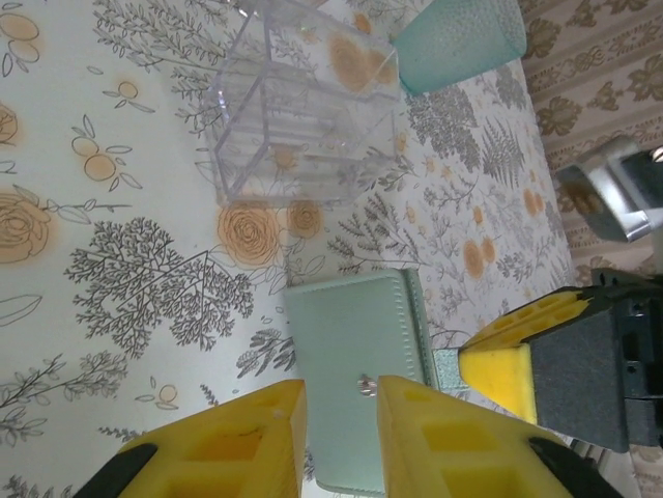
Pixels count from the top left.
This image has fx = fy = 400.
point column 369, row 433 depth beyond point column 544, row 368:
3 cm.
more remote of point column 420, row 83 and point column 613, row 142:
Point column 420, row 83.
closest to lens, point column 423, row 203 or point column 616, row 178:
Point column 616, row 178.
